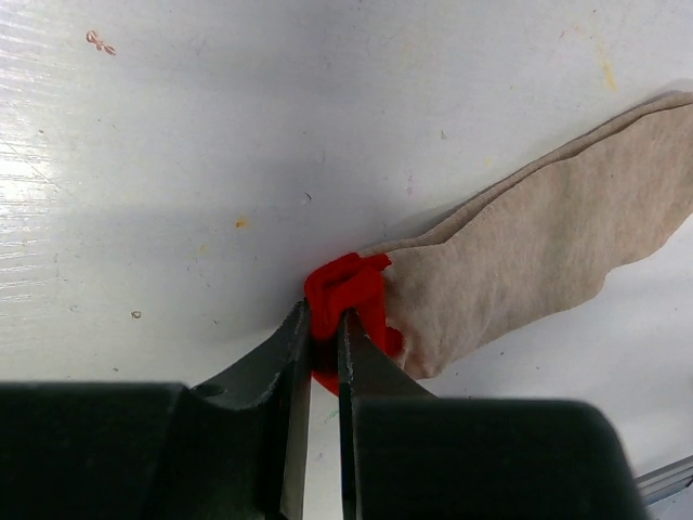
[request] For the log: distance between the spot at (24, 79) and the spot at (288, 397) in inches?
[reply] 3.5in
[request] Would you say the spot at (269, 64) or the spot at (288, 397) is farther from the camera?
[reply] the spot at (269, 64)
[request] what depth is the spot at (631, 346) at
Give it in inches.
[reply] 11.1in
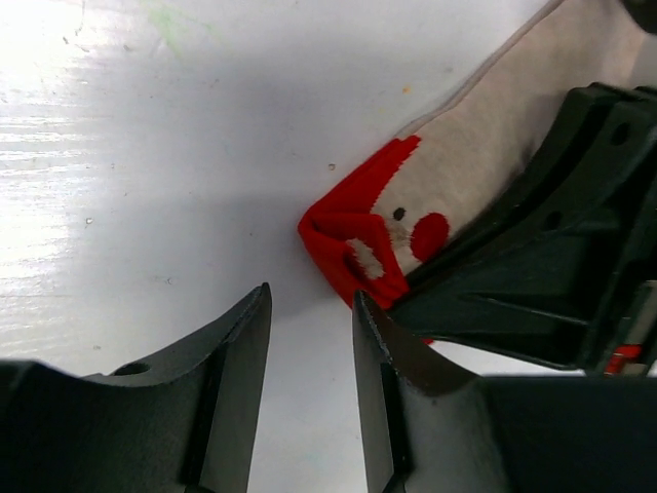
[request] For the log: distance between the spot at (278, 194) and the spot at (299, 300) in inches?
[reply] 1.9in
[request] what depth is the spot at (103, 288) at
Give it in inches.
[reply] 5.6in
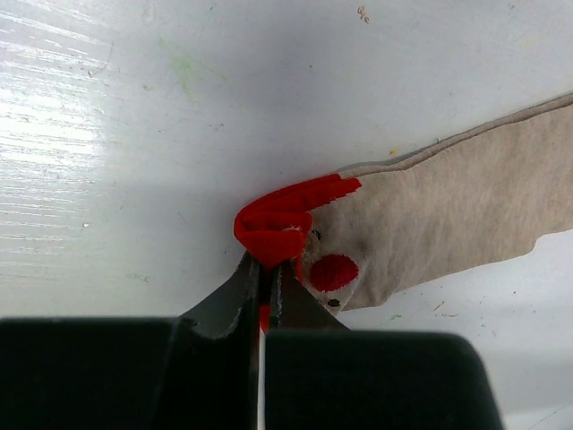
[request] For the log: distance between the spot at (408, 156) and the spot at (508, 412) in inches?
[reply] 13.2in
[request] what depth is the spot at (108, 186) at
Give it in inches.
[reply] 4.9in
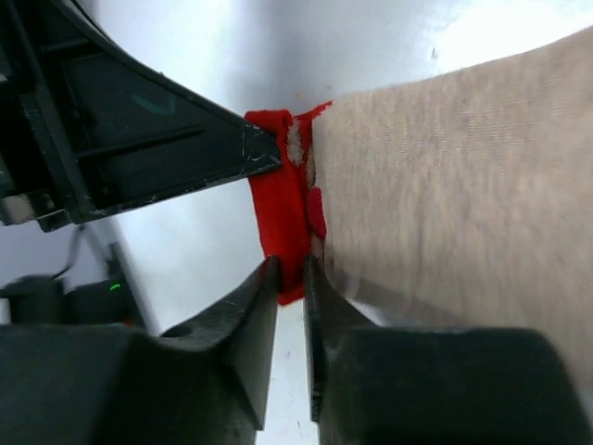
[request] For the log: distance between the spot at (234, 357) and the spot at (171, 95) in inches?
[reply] 4.6in
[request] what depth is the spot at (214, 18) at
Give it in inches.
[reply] 9.1in
